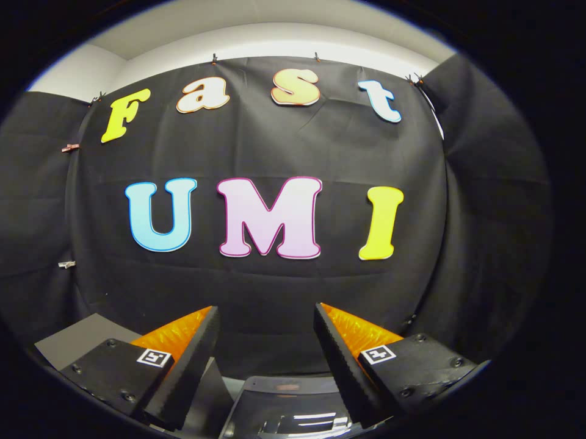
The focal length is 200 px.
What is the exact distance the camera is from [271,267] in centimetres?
47.0

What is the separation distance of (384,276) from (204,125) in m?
0.66

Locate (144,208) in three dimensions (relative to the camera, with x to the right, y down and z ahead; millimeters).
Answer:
(-381, -37, 416)

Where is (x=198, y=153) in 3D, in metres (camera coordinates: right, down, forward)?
(-0.221, -0.184, 0.415)

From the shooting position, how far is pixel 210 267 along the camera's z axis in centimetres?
45.7

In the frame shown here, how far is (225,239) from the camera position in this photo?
450 mm

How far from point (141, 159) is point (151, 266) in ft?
1.13

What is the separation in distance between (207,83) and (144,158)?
29.2cm

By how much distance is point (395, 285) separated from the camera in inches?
20.20

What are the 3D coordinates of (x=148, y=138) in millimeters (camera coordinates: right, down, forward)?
(-376, -260, 387)

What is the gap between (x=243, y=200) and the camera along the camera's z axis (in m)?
0.44

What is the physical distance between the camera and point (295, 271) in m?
0.48

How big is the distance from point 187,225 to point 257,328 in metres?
0.38

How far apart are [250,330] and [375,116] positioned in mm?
764

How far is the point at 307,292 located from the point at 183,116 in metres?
0.62

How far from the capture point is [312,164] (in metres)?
0.45

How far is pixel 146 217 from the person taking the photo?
0.42m

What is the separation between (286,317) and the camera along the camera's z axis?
489 millimetres
